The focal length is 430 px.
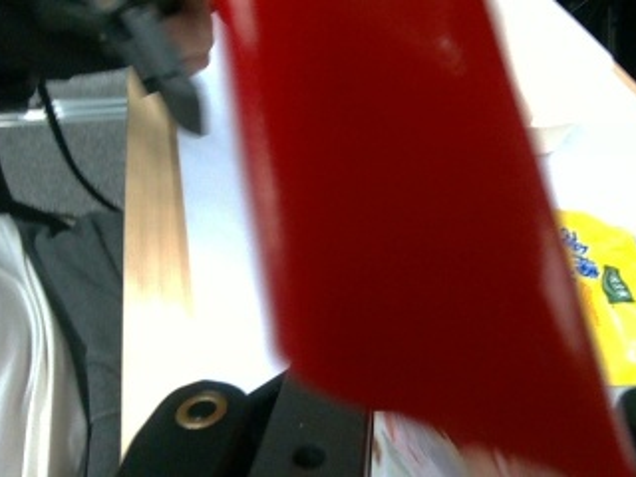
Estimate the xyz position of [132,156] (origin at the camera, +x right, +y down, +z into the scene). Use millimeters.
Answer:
(-167, -74, 400)

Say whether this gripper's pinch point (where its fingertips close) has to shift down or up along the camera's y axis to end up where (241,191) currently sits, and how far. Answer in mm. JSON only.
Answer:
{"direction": "up", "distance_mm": 45}

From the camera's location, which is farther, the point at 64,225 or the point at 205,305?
the point at 64,225

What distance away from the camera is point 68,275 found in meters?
0.35

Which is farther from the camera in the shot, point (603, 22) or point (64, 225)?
point (603, 22)

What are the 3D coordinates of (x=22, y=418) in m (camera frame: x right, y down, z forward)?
(-0.182, 0.111, 0.278)

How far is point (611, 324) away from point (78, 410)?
368 millimetres

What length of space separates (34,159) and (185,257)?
3.685 ft

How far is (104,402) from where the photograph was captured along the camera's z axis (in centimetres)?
29.1

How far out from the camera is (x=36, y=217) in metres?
0.41

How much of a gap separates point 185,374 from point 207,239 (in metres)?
0.10

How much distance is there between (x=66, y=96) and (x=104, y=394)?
4.482 ft

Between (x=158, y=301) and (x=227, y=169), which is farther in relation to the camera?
(x=227, y=169)

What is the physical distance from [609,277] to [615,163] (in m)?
0.15

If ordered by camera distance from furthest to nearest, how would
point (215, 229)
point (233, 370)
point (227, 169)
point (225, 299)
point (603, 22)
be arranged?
point (603, 22)
point (227, 169)
point (215, 229)
point (225, 299)
point (233, 370)

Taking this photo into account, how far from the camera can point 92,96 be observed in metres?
1.39

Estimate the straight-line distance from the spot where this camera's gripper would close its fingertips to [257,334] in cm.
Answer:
19.8

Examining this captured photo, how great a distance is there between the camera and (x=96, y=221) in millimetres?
403

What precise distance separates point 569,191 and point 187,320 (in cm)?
34.2

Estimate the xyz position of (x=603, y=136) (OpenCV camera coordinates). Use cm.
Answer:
(29.3, -10.5, 42.2)

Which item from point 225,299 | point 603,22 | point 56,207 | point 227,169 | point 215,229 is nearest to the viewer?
point 225,299

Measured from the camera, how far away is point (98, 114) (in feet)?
4.41

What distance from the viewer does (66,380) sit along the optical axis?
0.991 feet

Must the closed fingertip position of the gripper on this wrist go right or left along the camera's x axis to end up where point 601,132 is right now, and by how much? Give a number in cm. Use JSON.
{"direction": "right", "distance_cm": 27.7}

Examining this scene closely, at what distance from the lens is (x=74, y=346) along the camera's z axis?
1.032ft

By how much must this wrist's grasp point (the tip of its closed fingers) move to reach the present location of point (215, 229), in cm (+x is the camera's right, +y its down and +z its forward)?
(-9.5, -1.3, 22.7)

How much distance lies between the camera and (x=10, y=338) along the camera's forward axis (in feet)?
0.97
